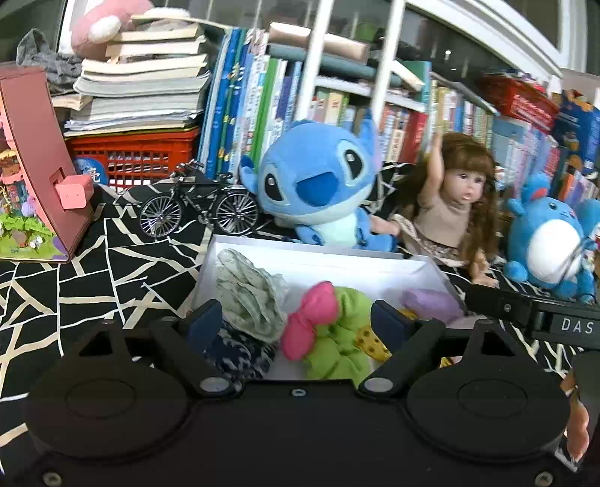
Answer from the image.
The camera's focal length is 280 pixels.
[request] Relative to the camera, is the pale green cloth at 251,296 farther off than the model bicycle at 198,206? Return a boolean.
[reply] False
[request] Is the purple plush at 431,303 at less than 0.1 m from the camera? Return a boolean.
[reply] False
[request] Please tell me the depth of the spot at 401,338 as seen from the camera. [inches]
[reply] 4.0 in
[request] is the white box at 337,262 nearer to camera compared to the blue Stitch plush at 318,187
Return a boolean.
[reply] False
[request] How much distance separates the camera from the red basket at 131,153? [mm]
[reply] 346 mm
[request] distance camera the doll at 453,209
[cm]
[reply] 40.0 cm
